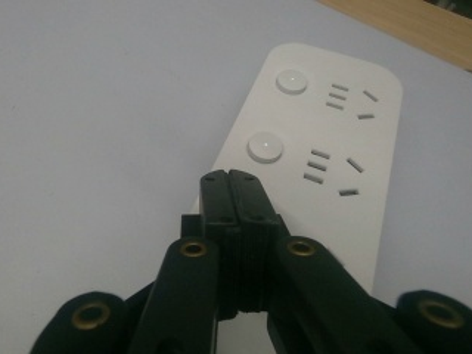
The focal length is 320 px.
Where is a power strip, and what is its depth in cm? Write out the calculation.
Position in the image: (311, 137)
Edge pixels: (241, 113), (386, 185)
Span in the image = sqrt((386 - 241)^2 + (185 - 113)^2) = 162 px
Physical span ≈ 6.5 cm
Depth = focal length * physical span / span in the image = 320 * 6.5 / 162 = 12.8 cm
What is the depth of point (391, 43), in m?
0.21
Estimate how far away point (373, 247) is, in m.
0.11
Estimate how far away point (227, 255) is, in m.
0.08
